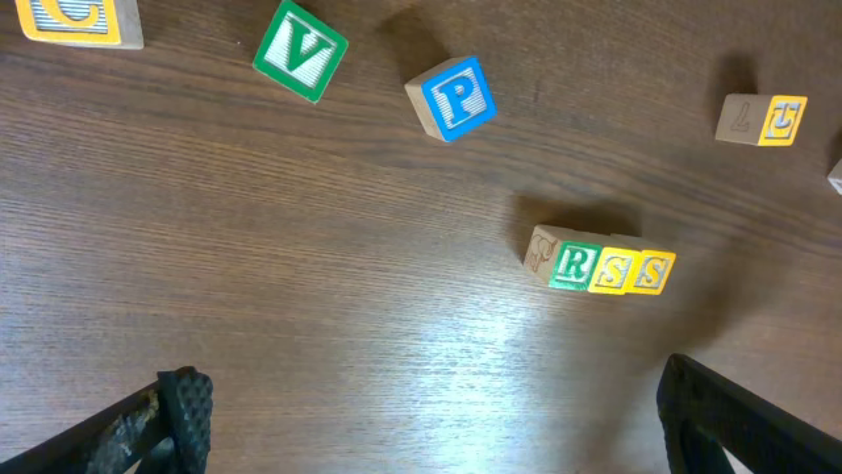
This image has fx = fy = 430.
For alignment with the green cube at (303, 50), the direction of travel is left.
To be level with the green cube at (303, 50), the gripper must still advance 121 millimeters.
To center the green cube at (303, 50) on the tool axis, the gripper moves 49 millimeters left and 64 millimeters up.
